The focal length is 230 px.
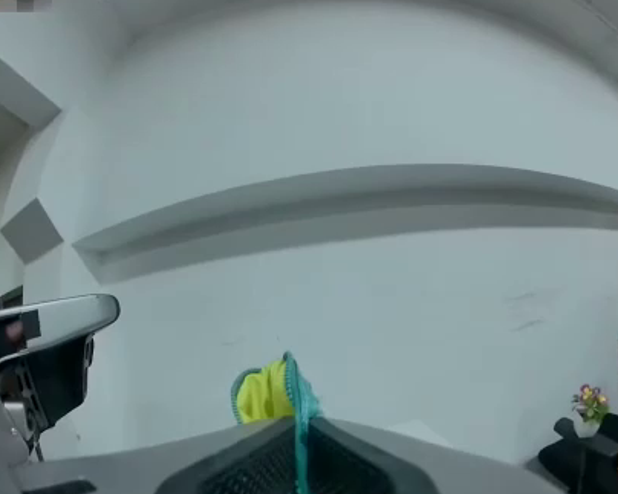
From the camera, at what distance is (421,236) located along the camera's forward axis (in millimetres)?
743

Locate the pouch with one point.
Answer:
(268, 395)

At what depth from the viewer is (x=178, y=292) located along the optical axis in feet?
2.406

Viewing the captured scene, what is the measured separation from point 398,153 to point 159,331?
38.18 inches

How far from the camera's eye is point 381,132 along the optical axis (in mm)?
693

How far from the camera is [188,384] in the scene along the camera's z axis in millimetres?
630

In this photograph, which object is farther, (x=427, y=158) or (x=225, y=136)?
(x=225, y=136)

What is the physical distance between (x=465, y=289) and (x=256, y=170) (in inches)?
29.68

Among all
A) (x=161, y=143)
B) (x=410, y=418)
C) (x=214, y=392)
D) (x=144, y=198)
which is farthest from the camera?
(x=161, y=143)

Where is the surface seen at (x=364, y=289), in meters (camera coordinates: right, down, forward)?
(0.173, 0.128, 0.696)

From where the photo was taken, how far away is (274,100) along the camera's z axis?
768 mm

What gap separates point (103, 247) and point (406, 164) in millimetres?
1138

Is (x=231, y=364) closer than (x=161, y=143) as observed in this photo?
Yes

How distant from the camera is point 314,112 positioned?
734mm

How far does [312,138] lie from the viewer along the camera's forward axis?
696 mm

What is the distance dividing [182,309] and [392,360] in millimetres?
712

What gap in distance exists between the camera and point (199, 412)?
59.7 centimetres

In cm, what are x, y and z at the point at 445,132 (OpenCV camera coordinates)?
(43.6, -38.9, 68.8)
